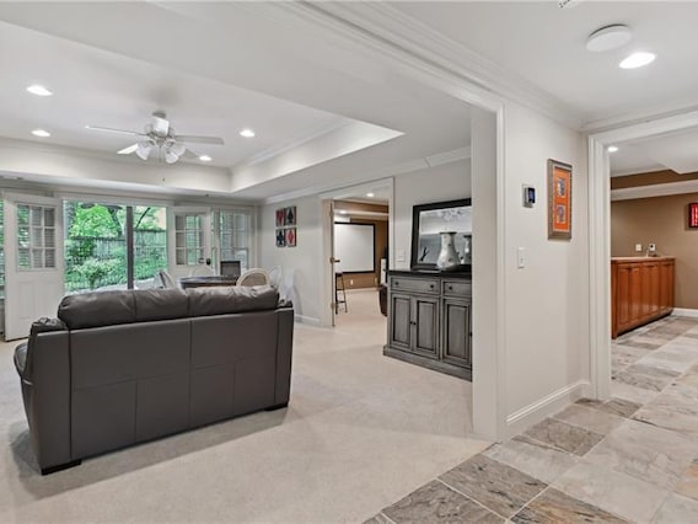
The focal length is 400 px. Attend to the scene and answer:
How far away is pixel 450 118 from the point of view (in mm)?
3110

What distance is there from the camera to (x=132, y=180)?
5.67m

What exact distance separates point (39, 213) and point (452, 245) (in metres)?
5.66

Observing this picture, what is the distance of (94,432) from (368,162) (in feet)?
11.6

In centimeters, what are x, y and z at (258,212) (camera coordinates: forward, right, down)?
(765, -174, -96)

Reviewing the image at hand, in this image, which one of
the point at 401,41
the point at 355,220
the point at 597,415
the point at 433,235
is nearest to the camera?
the point at 401,41

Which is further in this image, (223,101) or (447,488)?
(223,101)

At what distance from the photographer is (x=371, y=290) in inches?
429

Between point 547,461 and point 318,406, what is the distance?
155 cm

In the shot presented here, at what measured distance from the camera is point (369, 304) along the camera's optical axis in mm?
8691

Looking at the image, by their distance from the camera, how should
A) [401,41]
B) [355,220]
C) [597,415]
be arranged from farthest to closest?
[355,220]
[597,415]
[401,41]

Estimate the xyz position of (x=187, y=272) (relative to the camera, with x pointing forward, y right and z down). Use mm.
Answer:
(6870, -2790, 181)

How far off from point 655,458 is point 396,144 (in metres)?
3.04

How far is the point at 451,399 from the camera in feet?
10.2

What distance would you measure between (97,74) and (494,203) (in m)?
3.04

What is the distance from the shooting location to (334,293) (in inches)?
251

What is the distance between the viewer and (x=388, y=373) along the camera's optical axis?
150 inches

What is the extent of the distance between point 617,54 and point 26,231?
6772mm

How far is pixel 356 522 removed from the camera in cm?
172

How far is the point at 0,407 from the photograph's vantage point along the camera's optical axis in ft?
9.75

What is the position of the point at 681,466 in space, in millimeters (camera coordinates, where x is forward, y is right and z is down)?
(2147, 1815, 1117)

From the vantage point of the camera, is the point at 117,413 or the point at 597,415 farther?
the point at 597,415

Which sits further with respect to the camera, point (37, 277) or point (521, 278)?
point (37, 277)
